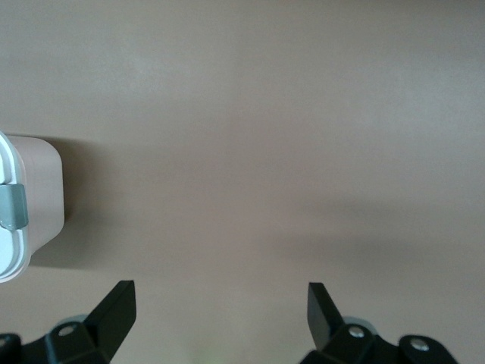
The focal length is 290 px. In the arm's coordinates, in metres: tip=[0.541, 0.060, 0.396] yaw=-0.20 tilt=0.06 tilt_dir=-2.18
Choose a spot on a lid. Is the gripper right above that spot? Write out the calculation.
Lid: pixel (14, 216)
Going straight down, the gripper lands at: (241, 179)
Offset right in the image ~ -0.315 m
Offset up in the image ~ -0.024 m
Image right, in the arm's axes = (cos(yaw), sin(yaw)) = (cos(-0.20), sin(-0.20)) = (0.980, -0.199)
Image up, in the arm's axes = (-sin(yaw), cos(yaw)) = (0.199, 0.980)
Move = offset right * image right + offset up * image up = -0.315 * (0.980, -0.199) + (-0.024) * (0.199, 0.980) = (-0.313, 0.039) m
New position = tip + move = (0.541, 0.060) + (-0.313, 0.039) = (0.228, 0.099) m
Distance to move = sqrt((-0.313)**2 + 0.039**2) = 0.315 m
Lined up (within 0.02 m)? 0.315 >= 0.02, so no
